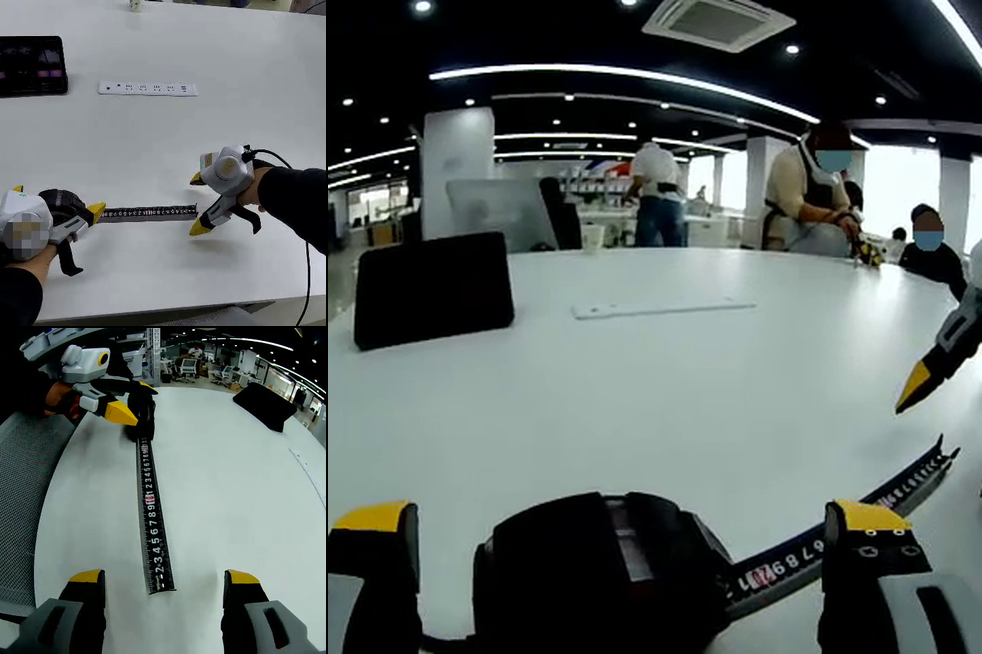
Please verify whether the lens is less than 4 centimeters from the case at <604, 587>.
no
How far away does the table at <806, 316> sit from the point where this was shot? Report lengths in cm. Round it. Reply in plain English.
The camera is separated from the table at <806, 316> by 56 centimeters.
Estimate the real-world distance between the case at <604, 587> and the table at <806, 316>. Report lengths in cm. Round it. Reply in plain English.
The distance from the case at <604, 587> to the table at <806, 316> is 57 centimeters.
Does the spot at <562, 419> lie farther from the camera than the spot at <424, 141>?
no
Of the spot at <578, 446> and the spot at <716, 507>, which is a longer way from the camera? Reply in plain English.
For the spot at <578, 446> versus the spot at <716, 507>, the deeper object is the spot at <578, 446>.
Okay, the spot at <859, 419> versus the spot at <558, 128>: which one's closer to the camera? Reply in plain English.
In this photo, of the spot at <859, 419> and the spot at <558, 128>, the one closer to the camera is the spot at <859, 419>.
Compute the depth of the spot at <926, 412> in camera coordinates. Report lengths in cm. Round it. Reply in plain English.
Measured from the camera, the spot at <926, 412> is 29 centimeters away.
